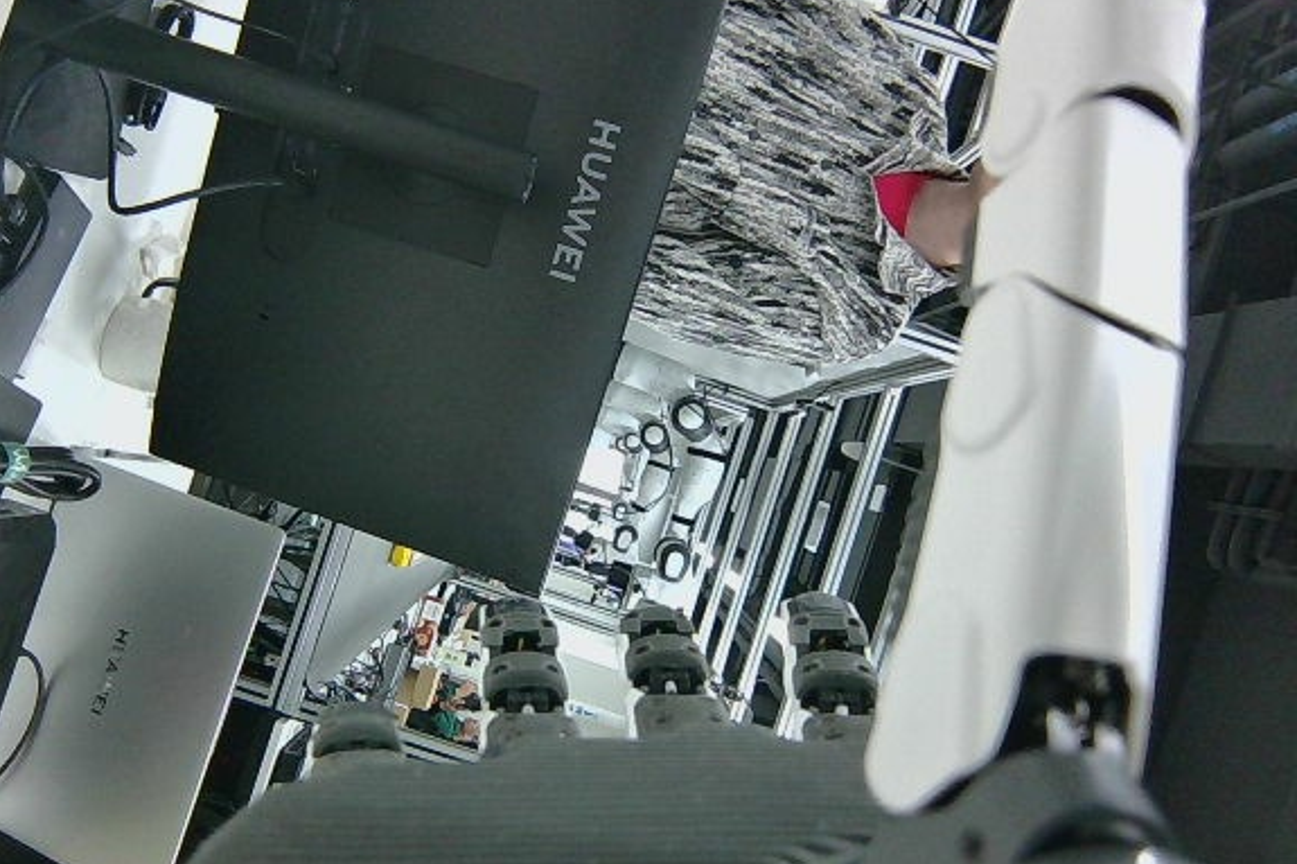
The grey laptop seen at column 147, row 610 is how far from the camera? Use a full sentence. The grey laptop seen at column 147, row 610 sits 84.5 centimeters from the camera.
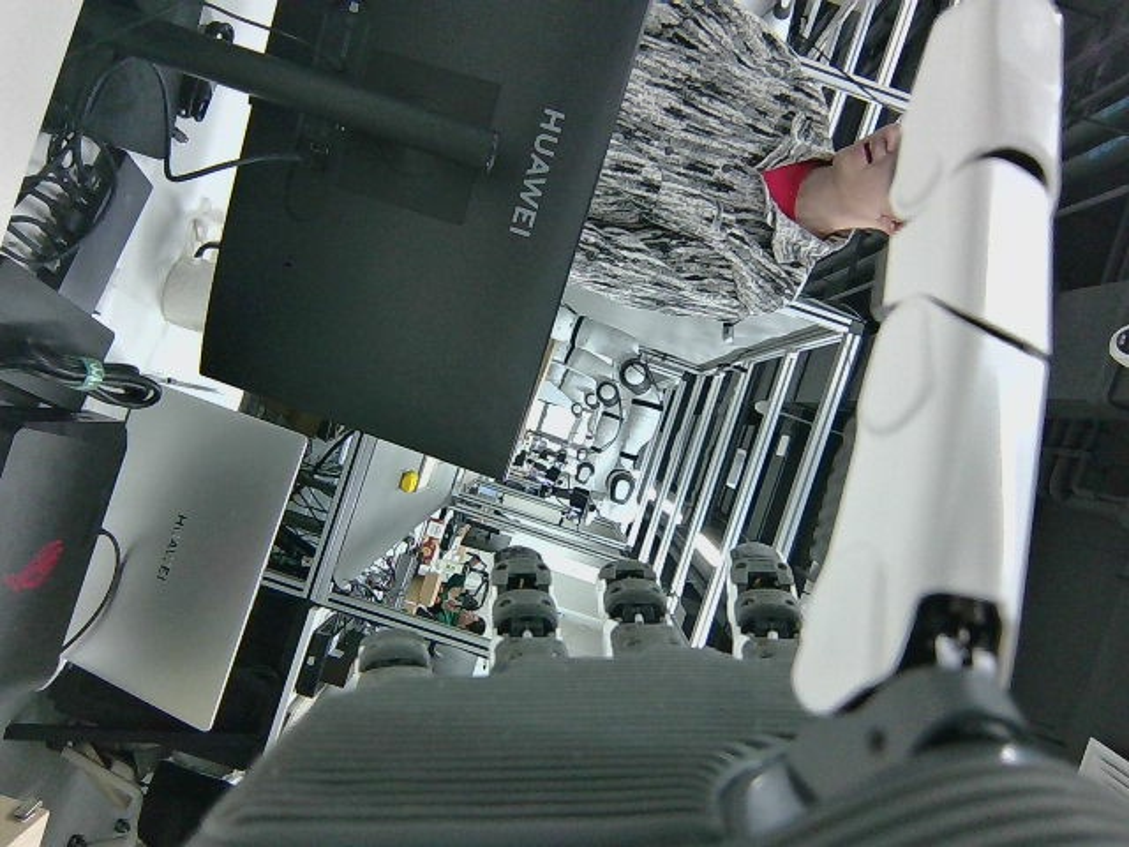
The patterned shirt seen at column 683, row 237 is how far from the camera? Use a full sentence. The patterned shirt seen at column 683, row 237 sits 135.5 centimeters from the camera.
